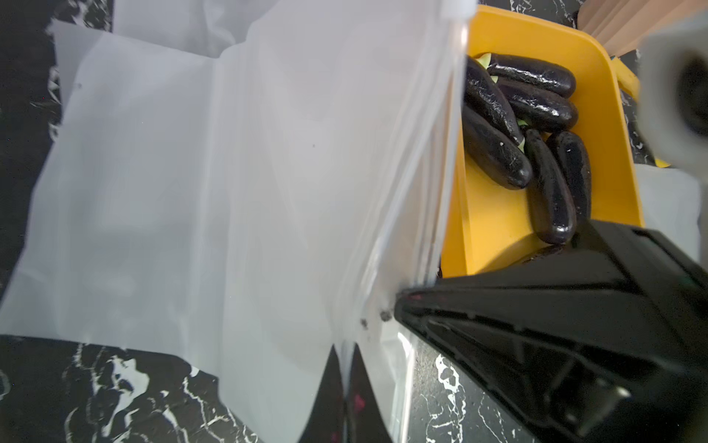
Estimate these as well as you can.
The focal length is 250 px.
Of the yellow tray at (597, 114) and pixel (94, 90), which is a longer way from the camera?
yellow tray at (597, 114)

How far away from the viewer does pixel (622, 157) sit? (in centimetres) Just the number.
30.8

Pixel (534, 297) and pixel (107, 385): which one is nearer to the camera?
pixel (534, 297)

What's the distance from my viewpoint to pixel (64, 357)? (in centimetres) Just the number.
20.5

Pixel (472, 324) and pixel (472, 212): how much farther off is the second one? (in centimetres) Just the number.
22.2

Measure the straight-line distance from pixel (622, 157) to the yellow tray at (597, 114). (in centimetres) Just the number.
6.4

